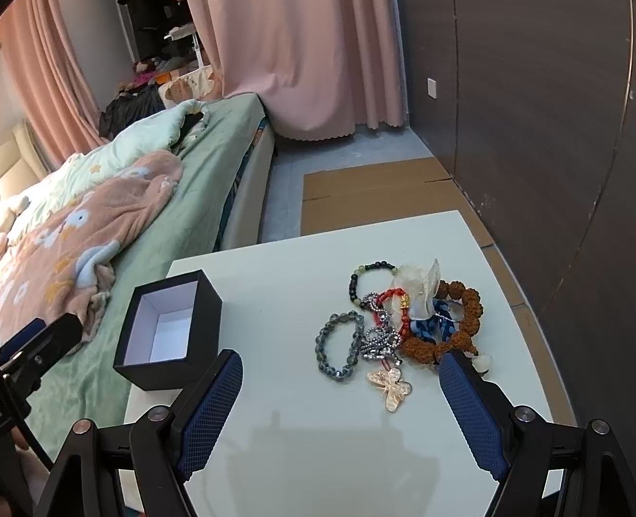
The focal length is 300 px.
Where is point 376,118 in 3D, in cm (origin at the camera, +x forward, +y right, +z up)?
(156.8, 32.4, 81.8)

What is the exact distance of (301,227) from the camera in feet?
3.822

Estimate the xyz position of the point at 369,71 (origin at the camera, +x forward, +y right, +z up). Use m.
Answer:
(1.348, 0.258, 1.010)

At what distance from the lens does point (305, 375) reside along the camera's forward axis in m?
0.269

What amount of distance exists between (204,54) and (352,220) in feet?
4.632

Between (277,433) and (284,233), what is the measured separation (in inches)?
38.25

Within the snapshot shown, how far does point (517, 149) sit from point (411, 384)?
742 millimetres

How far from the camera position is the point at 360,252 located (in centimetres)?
36.6

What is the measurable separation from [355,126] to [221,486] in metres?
1.704

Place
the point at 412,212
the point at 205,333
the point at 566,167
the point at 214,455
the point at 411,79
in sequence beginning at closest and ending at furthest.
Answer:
1. the point at 214,455
2. the point at 205,333
3. the point at 566,167
4. the point at 412,212
5. the point at 411,79

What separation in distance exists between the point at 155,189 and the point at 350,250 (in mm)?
536

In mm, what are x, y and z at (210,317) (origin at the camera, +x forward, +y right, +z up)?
(312, -121, -64)

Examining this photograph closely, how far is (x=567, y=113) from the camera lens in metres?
0.399

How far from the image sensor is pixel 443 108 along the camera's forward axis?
3.552 ft

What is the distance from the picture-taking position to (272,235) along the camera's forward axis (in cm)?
116.3

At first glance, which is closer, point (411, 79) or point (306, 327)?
point (306, 327)

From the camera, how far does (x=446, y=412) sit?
210 mm

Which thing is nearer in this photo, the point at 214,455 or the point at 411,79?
the point at 214,455

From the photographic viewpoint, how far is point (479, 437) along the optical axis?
0.066 meters

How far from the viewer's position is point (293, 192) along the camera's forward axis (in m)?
1.369

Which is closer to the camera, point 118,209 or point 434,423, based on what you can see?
point 434,423

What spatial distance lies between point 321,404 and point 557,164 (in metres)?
0.686

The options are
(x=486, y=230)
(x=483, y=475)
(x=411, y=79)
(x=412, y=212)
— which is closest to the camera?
(x=483, y=475)
